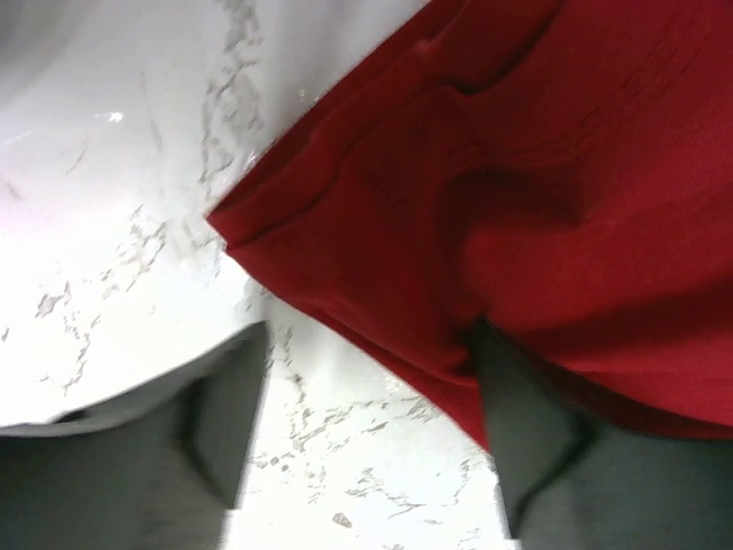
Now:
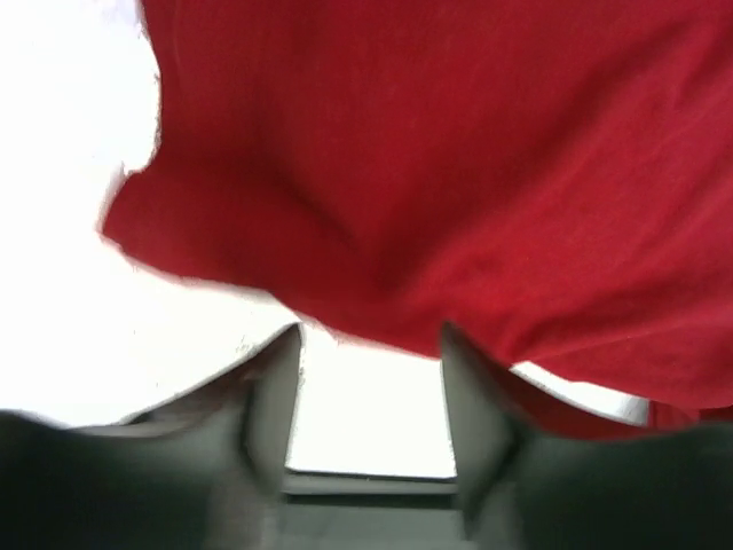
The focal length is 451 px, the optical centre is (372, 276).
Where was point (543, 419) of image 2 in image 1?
on the gripper
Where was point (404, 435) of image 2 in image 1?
out of view
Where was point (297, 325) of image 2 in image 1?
on the gripper
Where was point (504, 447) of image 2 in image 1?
on the gripper
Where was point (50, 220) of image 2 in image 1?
out of view
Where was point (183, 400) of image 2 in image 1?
on the gripper
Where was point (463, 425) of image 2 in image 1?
on the gripper
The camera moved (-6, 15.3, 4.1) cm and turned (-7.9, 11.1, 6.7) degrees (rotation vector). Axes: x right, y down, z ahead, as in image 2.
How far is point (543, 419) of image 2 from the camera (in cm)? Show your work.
Match in image 1: it moves with the camera, so can't triangulate
Depth by eye ≈ 7.1 cm
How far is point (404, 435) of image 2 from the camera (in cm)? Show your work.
Match in image 1: out of view, so can't triangulate
Depth by eye ≈ 26.4 cm
